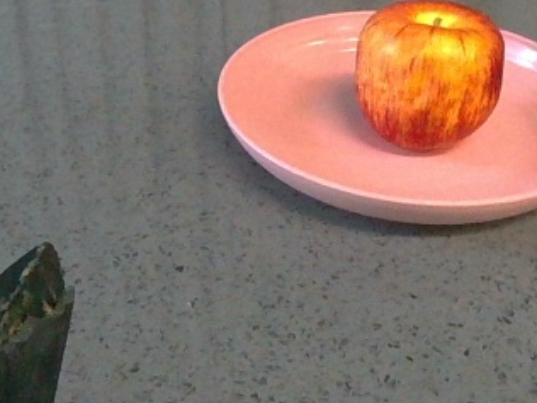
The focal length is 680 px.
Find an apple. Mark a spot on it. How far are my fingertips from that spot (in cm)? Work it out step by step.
Where the fingertips would meet: at (334, 253), depth ≈ 10.2 cm
Apple: at (427, 73), depth ≈ 29.2 cm
Forward = object depth − fingertip depth = 29.2 − 10.2 = 19.0 cm
Right of the fingertips ≈ 5.7 cm
Down from the fingertips ≈ -3.7 cm
Distance = √(forward² + right² + down²) = √(19.0² + 5.7² + (-3.7)²) = 20.2 cm
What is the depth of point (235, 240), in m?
0.28
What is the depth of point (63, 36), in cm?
46.6
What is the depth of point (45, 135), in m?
0.35
